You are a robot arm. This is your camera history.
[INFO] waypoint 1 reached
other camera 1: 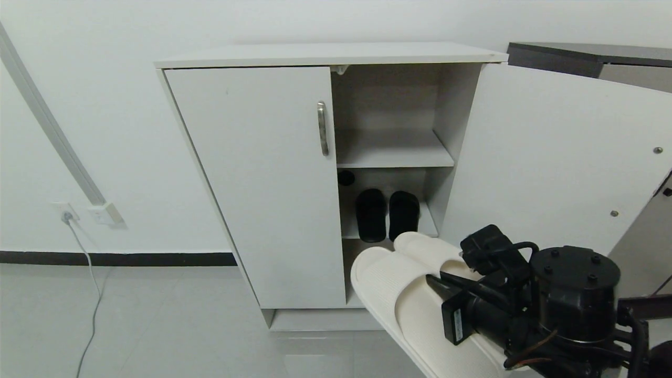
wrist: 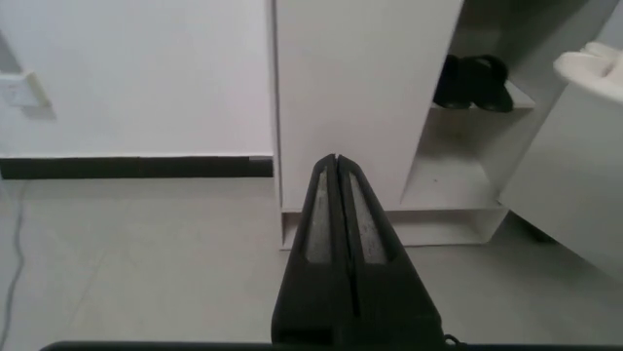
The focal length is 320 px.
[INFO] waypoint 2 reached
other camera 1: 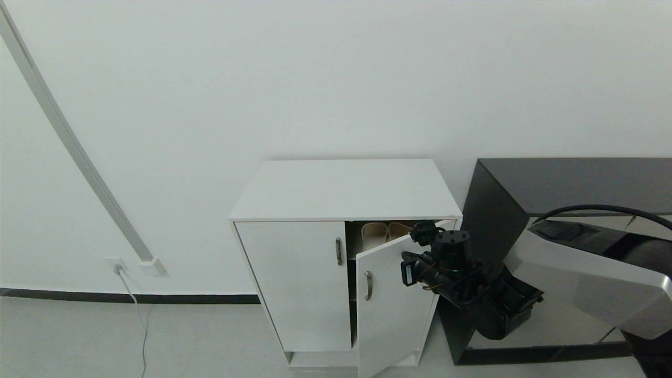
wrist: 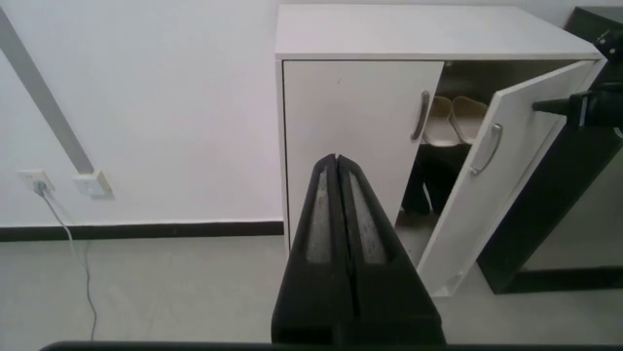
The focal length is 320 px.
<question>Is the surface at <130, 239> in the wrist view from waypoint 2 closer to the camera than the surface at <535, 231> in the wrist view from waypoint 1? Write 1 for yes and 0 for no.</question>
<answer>0</answer>
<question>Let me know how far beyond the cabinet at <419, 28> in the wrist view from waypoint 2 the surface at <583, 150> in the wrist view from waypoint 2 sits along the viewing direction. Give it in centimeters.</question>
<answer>~15.2 centimetres</answer>
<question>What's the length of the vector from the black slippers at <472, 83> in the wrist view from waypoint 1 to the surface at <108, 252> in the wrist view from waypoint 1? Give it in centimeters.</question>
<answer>~99.0 centimetres</answer>
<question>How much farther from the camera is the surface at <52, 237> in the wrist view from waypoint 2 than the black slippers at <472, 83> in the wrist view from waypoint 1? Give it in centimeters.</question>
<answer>53.1 centimetres</answer>
